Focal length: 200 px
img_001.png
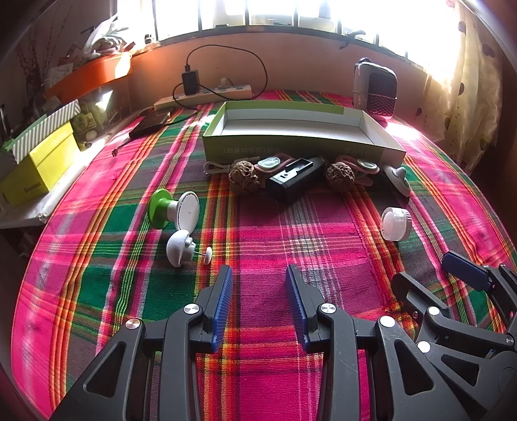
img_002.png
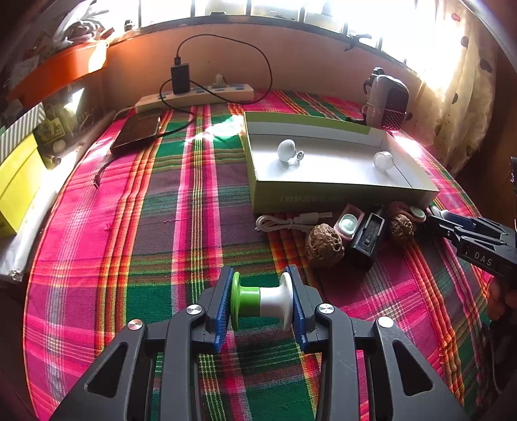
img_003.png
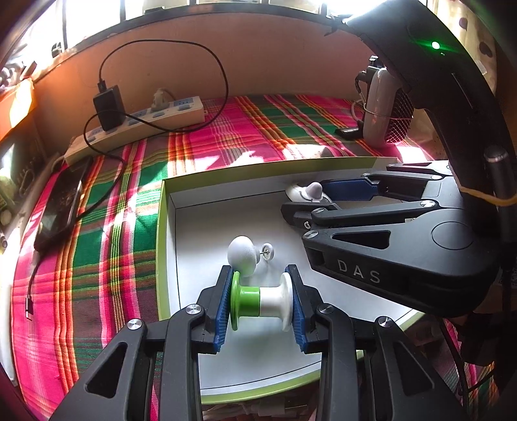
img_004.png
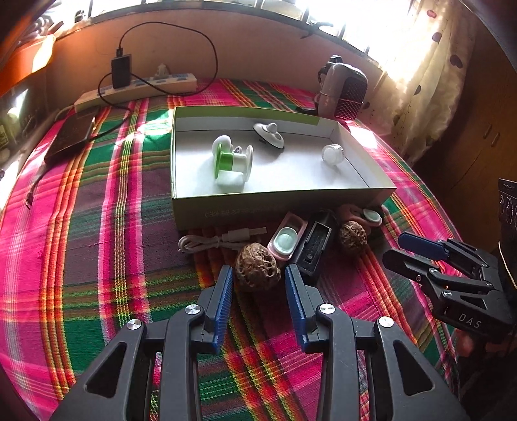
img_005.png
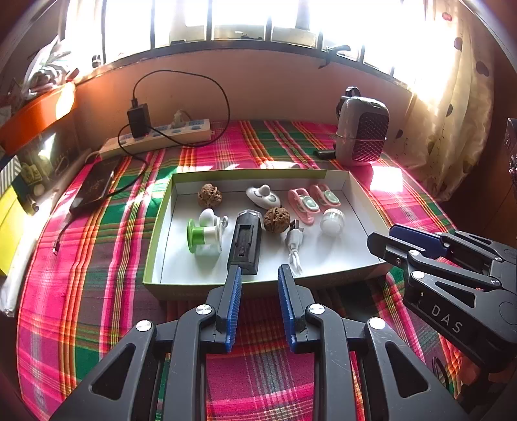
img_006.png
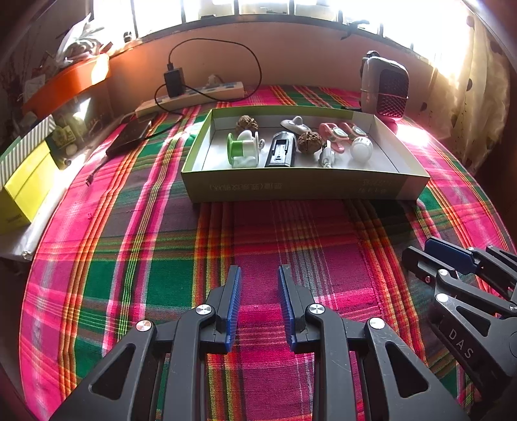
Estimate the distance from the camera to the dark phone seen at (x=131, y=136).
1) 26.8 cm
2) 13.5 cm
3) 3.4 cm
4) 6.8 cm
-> 1)
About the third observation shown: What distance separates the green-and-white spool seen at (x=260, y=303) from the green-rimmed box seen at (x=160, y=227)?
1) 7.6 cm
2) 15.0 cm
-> 1)
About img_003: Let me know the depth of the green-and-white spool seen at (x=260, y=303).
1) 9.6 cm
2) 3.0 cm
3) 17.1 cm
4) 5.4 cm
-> 1)
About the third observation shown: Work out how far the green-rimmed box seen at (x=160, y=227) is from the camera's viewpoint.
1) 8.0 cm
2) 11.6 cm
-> 2)
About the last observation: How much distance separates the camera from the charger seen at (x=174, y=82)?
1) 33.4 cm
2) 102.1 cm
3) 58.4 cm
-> 1)
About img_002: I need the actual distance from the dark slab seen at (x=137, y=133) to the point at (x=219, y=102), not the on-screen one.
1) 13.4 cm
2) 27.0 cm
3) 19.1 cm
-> 3)
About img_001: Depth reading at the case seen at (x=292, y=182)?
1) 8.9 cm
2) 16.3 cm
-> 2)
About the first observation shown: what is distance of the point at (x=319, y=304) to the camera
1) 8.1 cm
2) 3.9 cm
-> 1)
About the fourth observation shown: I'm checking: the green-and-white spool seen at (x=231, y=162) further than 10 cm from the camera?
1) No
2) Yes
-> 2)
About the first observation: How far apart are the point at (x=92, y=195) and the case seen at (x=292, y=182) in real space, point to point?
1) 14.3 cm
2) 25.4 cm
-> 2)
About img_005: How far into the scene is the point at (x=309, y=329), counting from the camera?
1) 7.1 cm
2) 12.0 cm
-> 1)
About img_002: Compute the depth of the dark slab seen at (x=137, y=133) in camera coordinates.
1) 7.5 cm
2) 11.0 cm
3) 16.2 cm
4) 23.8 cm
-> 4)
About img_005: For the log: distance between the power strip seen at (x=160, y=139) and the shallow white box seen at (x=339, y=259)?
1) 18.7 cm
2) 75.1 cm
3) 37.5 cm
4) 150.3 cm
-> 3)
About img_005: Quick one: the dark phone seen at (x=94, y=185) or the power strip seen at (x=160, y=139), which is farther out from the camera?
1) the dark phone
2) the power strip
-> 2)
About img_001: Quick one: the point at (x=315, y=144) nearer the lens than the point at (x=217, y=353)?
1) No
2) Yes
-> 1)
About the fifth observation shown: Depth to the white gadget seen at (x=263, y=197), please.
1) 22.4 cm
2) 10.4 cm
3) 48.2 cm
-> 1)
